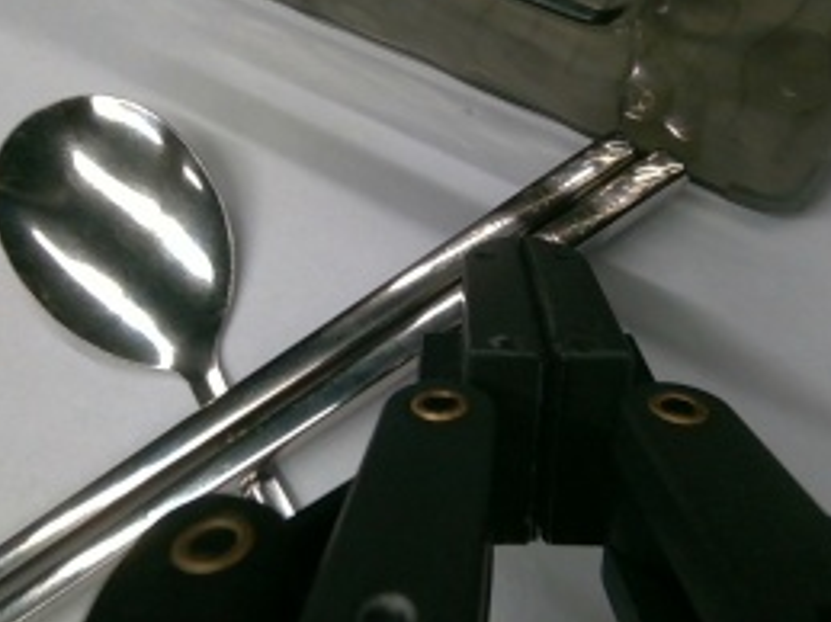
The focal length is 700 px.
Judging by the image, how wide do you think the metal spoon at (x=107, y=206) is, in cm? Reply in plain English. Width-wise, the metal spoon at (x=107, y=206) comes in at 3.4 centimetres.
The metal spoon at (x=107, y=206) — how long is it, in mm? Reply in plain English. The overall length of the metal spoon at (x=107, y=206) works out to 51 millimetres.
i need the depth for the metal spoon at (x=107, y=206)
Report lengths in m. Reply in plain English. From where the picture was taken, the metal spoon at (x=107, y=206) is about 0.120 metres away.
